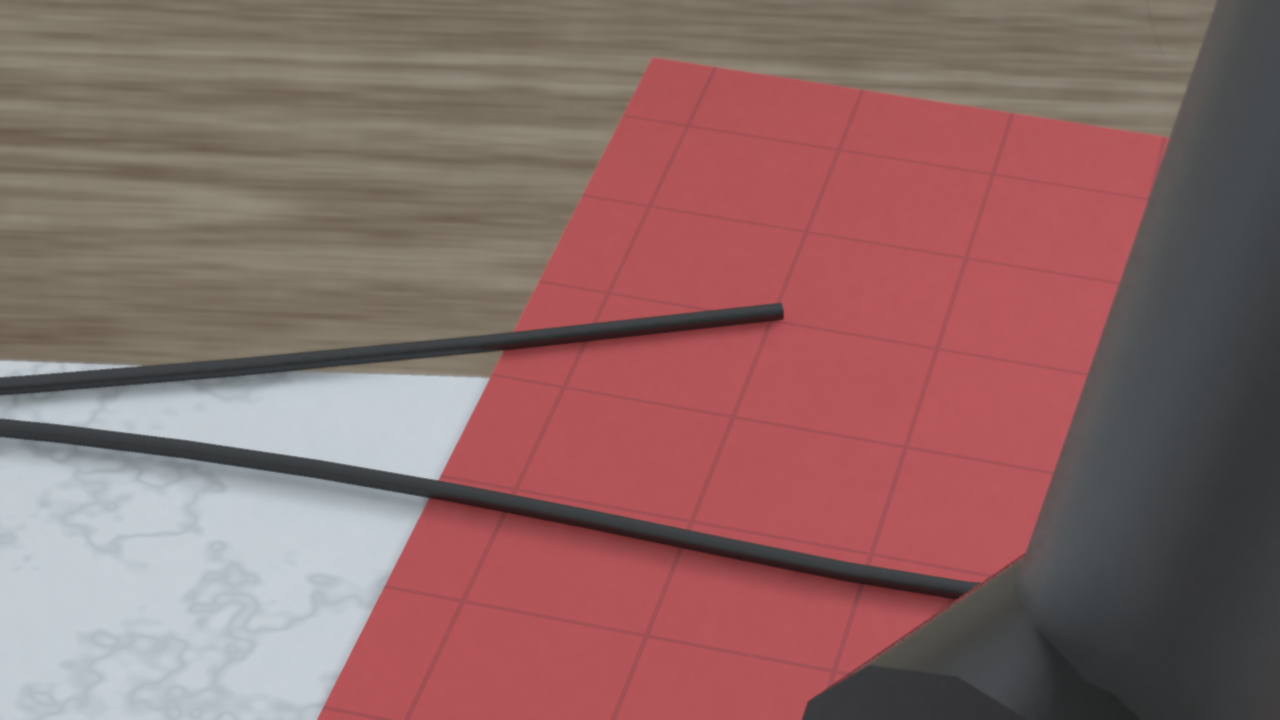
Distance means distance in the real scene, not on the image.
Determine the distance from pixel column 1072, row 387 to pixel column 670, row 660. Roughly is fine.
Approx. 0.10 m
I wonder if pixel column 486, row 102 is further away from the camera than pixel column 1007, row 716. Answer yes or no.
Yes
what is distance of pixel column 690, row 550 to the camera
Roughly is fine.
Approx. 0.54 m
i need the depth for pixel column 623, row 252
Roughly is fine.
Approx. 0.61 m
